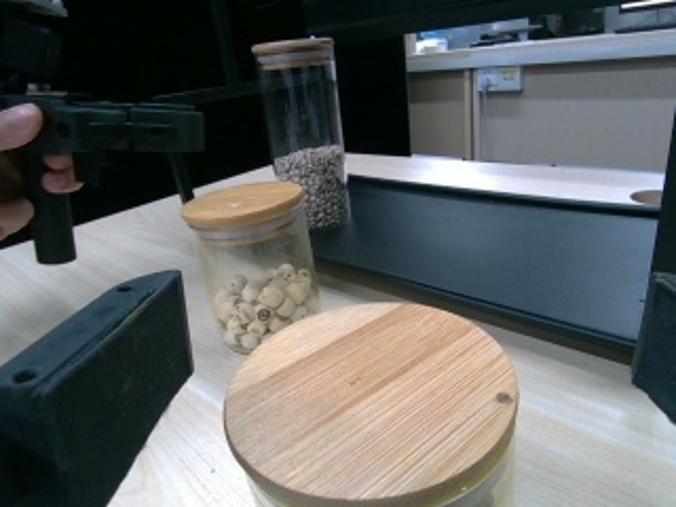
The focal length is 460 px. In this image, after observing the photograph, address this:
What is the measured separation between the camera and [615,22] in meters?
1.645

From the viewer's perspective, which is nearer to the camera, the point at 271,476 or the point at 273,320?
the point at 271,476

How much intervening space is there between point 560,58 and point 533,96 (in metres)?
0.192

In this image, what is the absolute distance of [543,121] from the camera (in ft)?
5.957

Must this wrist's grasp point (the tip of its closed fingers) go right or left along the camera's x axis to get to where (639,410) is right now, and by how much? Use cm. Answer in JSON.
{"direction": "right", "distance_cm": 12.4}

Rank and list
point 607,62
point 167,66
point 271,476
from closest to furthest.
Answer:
point 271,476 → point 167,66 → point 607,62

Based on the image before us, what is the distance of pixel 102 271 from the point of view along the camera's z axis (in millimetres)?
443

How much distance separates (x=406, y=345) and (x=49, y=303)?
14.12 inches

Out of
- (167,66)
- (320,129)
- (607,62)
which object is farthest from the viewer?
(607,62)

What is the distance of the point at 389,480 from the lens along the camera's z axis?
0.098m

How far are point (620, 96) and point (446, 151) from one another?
29.85 inches

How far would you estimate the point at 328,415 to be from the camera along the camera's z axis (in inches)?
4.63

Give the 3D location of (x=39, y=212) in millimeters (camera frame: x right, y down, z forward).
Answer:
(-213, -30, 342)

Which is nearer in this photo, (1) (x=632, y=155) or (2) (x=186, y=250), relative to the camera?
(2) (x=186, y=250)

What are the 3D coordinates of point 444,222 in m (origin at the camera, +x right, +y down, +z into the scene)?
(0.102, -0.029, 0.433)

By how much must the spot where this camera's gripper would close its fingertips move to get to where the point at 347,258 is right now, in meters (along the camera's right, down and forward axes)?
(-0.008, -0.002, 0.269)

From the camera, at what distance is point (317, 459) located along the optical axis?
0.344 feet

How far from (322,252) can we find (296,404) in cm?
27.5

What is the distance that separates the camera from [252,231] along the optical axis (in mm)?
259

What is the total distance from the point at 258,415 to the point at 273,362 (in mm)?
22

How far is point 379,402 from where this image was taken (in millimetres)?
120

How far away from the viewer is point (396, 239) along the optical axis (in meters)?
0.406

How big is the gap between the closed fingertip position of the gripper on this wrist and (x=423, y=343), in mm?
37

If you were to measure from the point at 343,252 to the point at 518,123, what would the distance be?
176.2 centimetres

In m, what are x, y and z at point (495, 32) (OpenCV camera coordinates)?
(0.656, -0.919, 1.868)

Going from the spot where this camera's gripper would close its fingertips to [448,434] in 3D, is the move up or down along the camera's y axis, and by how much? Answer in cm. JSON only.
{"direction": "down", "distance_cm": 3.6}

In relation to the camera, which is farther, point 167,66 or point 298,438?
point 167,66
